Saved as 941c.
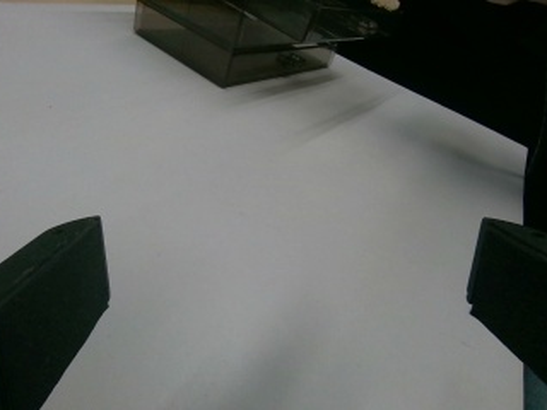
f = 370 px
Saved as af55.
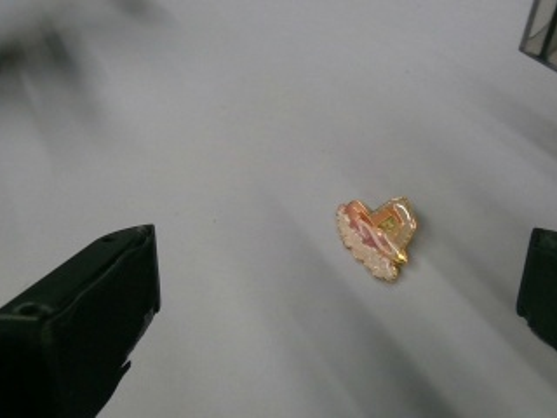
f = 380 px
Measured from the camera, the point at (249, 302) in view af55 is 16 centimetres away.
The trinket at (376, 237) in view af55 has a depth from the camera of 15 centimetres.
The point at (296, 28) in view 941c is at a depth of 30 centimetres.
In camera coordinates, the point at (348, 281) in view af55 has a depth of 15 centimetres.
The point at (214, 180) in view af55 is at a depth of 20 centimetres.
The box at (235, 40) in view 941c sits 32 centimetres from the camera.
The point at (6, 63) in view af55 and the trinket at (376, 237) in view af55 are 34 centimetres apart.
